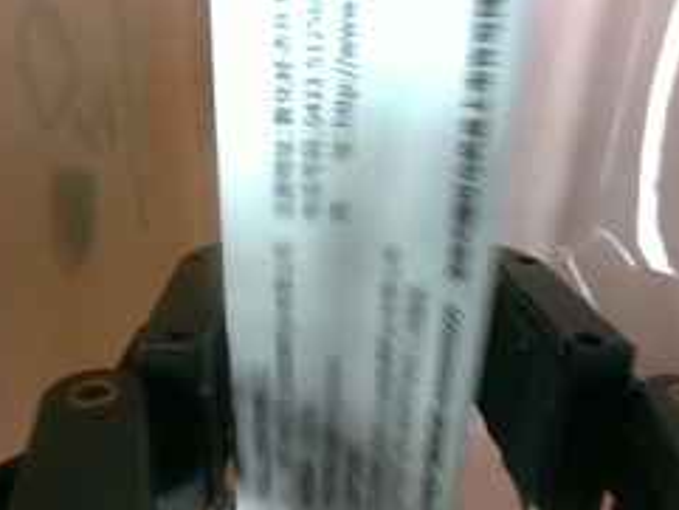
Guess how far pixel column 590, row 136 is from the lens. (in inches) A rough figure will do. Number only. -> 6
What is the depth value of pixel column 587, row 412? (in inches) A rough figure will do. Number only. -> 3
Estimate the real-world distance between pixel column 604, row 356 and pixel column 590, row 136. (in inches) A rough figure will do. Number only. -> 4
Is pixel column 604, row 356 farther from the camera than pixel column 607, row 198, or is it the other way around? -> pixel column 607, row 198
